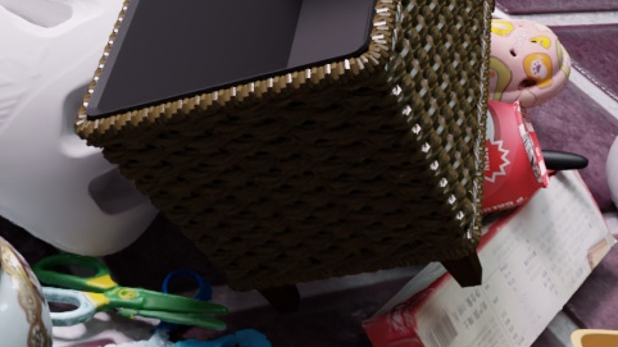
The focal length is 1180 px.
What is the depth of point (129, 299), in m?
0.687
